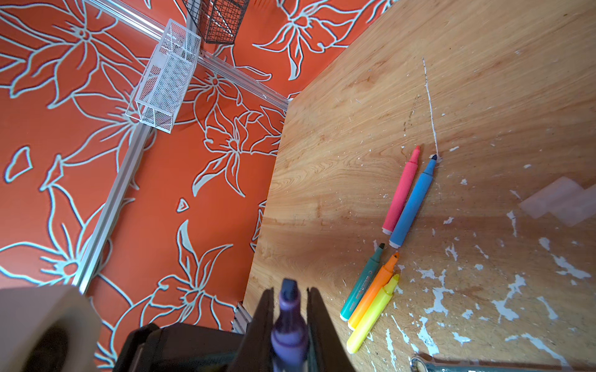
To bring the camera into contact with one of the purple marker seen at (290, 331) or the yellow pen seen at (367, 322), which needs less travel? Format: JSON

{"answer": "the purple marker"}

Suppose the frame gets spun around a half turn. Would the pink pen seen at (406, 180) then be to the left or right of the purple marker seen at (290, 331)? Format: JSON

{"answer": "left"}

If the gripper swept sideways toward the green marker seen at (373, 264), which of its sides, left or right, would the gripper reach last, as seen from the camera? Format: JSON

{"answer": "right"}

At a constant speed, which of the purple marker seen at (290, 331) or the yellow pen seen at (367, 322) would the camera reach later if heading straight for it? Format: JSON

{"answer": "the yellow pen"}

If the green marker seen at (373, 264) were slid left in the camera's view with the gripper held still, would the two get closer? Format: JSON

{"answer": "yes"}

